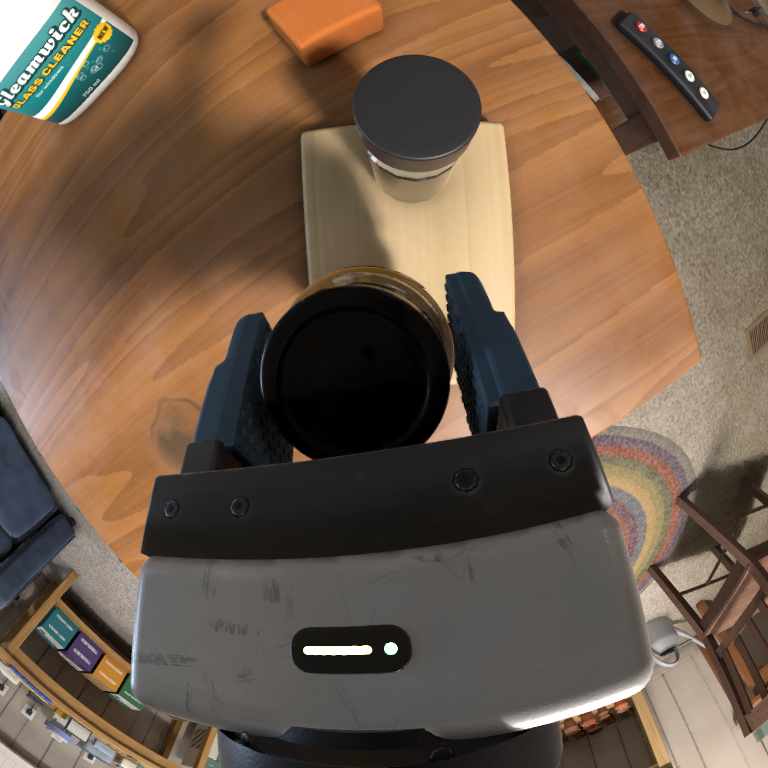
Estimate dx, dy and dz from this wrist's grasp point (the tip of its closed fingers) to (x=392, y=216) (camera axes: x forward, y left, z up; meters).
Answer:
(0.062, -0.012, 0.075)

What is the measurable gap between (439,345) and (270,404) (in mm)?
46

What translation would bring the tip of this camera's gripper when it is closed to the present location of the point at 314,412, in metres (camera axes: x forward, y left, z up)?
(-0.034, 0.011, -0.025)

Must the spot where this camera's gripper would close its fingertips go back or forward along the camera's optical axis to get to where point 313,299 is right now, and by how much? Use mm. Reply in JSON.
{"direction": "back", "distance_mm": 44}

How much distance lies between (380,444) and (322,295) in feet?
0.134

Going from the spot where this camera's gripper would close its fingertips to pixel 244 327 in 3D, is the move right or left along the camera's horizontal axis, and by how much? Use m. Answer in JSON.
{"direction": "left", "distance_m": 0.038}

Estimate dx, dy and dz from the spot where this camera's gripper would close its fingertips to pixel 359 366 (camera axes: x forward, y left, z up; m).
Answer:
(-0.040, -0.001, -0.014)

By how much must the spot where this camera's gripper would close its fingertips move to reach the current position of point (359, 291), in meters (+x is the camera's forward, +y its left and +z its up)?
(-0.045, -0.002, 0.004)

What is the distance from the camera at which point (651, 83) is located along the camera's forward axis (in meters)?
0.274

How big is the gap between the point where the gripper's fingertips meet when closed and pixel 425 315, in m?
0.039

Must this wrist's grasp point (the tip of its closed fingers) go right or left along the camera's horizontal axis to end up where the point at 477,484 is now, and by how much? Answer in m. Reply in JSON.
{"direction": "right", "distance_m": 0.023}

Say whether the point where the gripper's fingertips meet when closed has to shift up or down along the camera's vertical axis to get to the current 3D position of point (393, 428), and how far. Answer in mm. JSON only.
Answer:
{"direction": "down", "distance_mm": 29}

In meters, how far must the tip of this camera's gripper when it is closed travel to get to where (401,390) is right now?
0.044

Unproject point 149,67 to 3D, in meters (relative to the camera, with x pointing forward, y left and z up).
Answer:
(0.173, 0.184, 0.248)

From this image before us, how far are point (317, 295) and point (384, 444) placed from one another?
42 millimetres

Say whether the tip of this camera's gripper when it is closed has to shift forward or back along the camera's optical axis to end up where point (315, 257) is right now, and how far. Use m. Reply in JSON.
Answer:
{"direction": "forward", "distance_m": 0.070}

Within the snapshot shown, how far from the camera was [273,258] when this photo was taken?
218mm

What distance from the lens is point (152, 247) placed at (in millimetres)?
217

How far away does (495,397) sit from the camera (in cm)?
8.0

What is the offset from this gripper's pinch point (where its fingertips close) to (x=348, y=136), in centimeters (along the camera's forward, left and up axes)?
(4.9, 1.3, 12.3)
